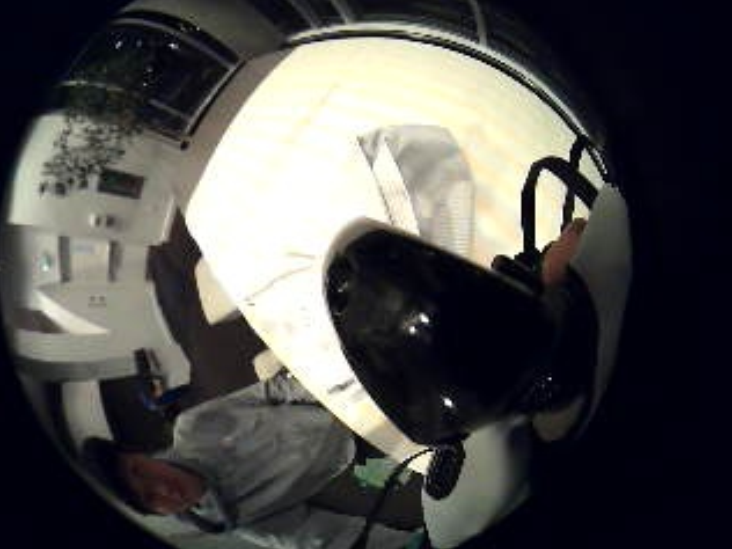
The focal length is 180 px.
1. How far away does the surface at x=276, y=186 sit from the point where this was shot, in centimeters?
~35.1 cm.
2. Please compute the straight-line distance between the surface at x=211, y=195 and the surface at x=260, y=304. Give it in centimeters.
~46.5 cm.
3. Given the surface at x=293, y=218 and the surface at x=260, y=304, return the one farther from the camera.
The surface at x=293, y=218.
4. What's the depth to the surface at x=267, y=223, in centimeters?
~35.6 cm.
